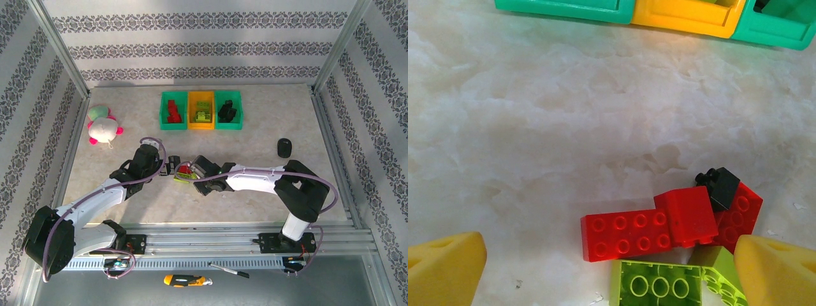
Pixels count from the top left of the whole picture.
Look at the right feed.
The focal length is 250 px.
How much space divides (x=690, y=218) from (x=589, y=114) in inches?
4.76

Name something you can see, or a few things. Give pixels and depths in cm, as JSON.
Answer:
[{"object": "long red brick", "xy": [625, 236], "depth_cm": 17.7}]

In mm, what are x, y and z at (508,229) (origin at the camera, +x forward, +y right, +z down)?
(177, -70, 52)

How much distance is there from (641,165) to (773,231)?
15.1cm

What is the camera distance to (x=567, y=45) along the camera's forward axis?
0.799 ft

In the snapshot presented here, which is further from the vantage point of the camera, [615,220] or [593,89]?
[593,89]

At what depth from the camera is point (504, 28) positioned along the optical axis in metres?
0.229

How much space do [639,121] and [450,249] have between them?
0.626 ft

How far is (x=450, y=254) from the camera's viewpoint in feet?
0.246

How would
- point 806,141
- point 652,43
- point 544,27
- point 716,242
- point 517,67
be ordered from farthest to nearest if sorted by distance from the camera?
point 806,141 > point 652,43 > point 544,27 > point 517,67 > point 716,242

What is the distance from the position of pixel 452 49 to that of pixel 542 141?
0.109 meters

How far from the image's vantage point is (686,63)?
0.932 ft

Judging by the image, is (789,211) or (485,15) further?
(789,211)

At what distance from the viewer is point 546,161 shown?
201mm

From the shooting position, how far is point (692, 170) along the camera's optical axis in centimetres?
23.9

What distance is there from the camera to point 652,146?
0.235 metres

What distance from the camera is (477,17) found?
0.224m

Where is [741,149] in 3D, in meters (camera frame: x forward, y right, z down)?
(0.266, 0.143, -0.006)
